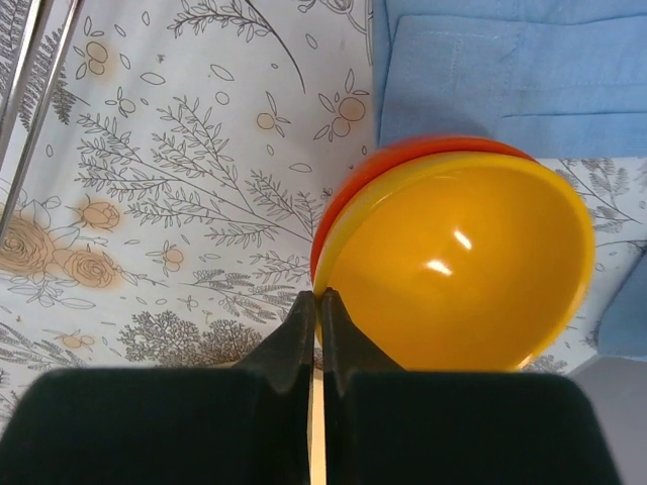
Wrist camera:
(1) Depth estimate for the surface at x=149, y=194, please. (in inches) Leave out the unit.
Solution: 8.3
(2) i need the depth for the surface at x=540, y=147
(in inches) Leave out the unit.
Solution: 7.9
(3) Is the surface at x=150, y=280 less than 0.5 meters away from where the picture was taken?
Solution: Yes.
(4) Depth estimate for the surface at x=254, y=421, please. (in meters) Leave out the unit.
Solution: 0.036
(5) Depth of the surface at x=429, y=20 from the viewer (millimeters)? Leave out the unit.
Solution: 169
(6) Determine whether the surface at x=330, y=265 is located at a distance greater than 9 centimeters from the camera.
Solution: Yes.
